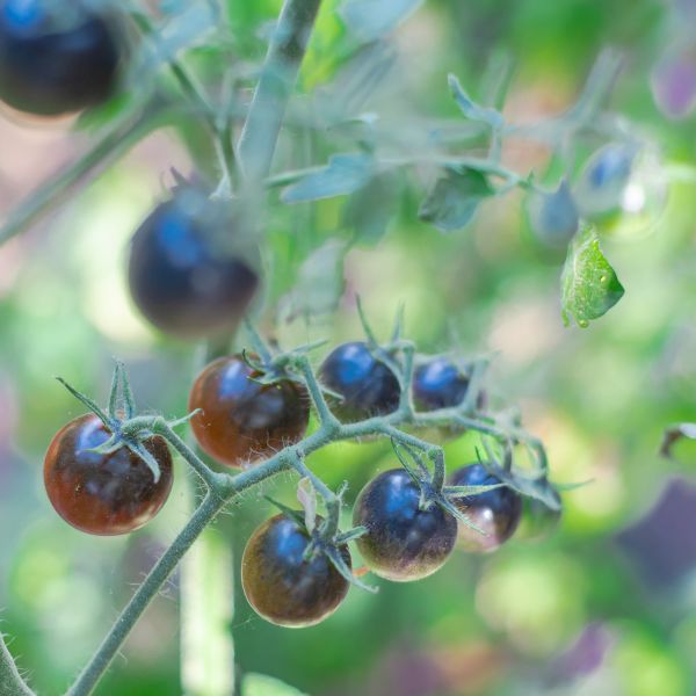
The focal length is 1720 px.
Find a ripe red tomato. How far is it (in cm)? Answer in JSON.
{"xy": [103, 480], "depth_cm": 32.0}
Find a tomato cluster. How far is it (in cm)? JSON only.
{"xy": [274, 422], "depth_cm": 34.4}
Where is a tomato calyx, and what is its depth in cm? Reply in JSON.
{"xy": [124, 420], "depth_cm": 31.7}
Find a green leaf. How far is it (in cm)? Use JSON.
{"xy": [587, 281], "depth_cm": 31.7}
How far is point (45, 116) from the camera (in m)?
0.359
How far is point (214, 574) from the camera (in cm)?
41.7
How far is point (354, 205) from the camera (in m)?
0.423
